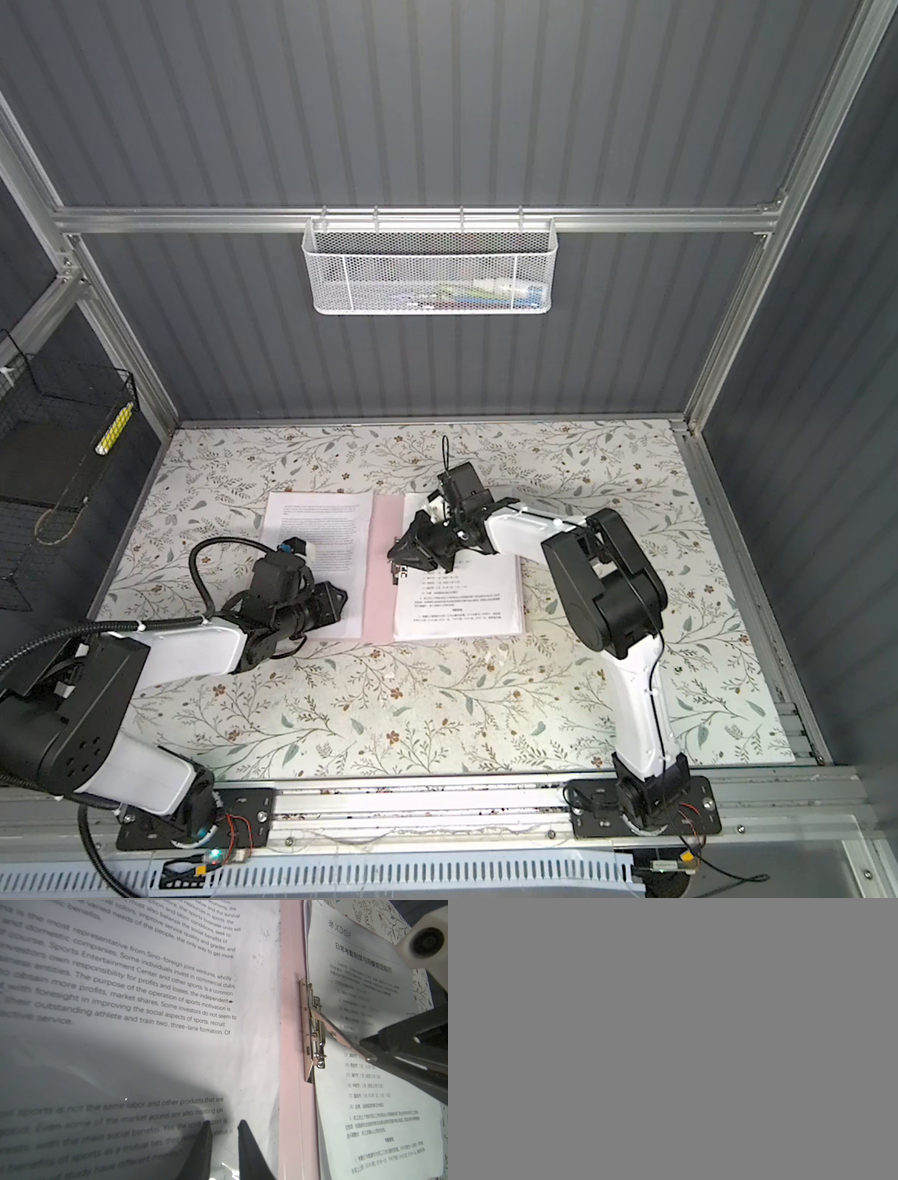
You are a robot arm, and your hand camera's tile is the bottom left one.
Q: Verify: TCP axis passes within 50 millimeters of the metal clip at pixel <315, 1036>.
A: No
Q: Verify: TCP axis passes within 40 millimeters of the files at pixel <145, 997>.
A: No
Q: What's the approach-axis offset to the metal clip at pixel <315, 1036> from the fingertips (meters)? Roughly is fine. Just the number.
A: 0.07
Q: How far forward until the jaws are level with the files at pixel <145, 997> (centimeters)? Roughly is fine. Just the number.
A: 3
